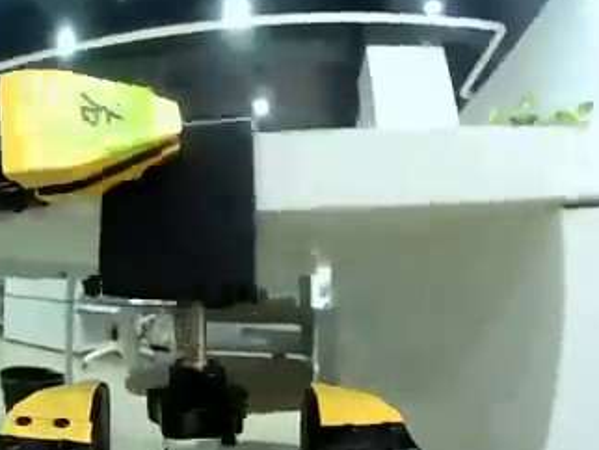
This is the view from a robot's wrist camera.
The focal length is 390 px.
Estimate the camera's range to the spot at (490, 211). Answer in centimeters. Somewhere near 13.3 centimeters.
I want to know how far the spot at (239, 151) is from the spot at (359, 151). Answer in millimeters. Around 37 millimeters.
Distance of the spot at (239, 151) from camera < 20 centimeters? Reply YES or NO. YES
